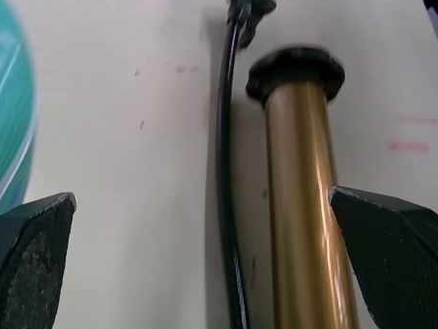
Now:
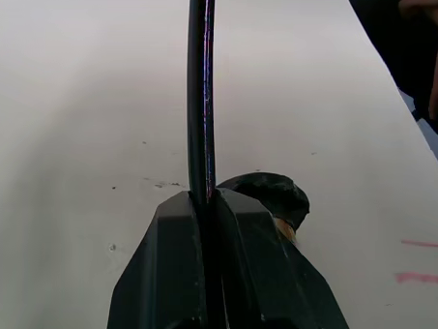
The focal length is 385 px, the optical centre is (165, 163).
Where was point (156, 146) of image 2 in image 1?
[172, 32]
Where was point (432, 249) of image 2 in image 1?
[422, 123]
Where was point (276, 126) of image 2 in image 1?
[287, 10]
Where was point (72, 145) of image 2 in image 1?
[91, 32]
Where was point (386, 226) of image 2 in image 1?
[383, 104]
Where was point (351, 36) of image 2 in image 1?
out of view
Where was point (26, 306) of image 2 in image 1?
[73, 173]
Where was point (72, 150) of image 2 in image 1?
[91, 37]
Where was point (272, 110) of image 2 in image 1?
out of view
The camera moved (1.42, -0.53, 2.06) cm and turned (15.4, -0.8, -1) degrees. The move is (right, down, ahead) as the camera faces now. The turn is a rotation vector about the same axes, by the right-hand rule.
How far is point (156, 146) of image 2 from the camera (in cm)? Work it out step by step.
Same point in image 1: (172, 32)
Lens distortion: small
With the camera's turn undone = (172, 32) rotated by (-15.4, 0.8, 1) degrees = (178, 140)
Parallax in x = 178 - 156 = 22 px
Pixels from centre = 178 - 165 = 13 px
Depth = (focal length · move right - pixels from centre · move ahead) / parallax = (385 · 1.42 - 13 · 2.06) / 22 = (546.7 - 26.78) / 22 = 519.92 / 22 = 23.6 cm
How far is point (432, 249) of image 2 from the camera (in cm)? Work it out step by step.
Same point in image 1: (422, 123)
Lens distortion: too large to triangulate
Depth by eye ≈ 17.8 cm
